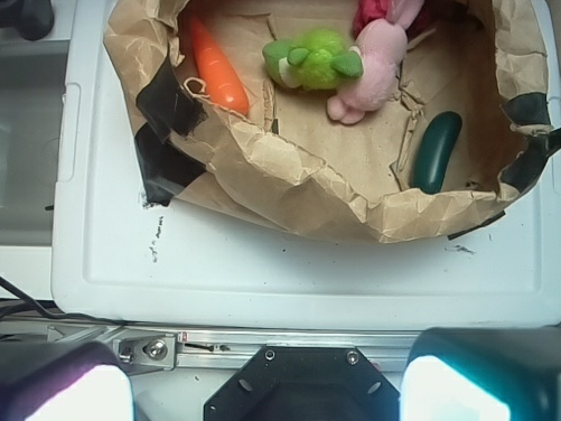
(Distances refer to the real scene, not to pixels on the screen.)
Find the distance between the spot at 162,120 and the spot at 166,120.
About 0.2 centimeters.
Camera distance of the spot at 162,120?
About 20.0 centimeters.
Where along the depth axis is the spot at 340,132, counting from the camera?
About 30.9 centimeters.
What is the distance between the camera and the spot at 421,90?
About 31.9 centimeters.
What distance separates the spot at 255,48 from the camera?
About 31.1 centimeters.
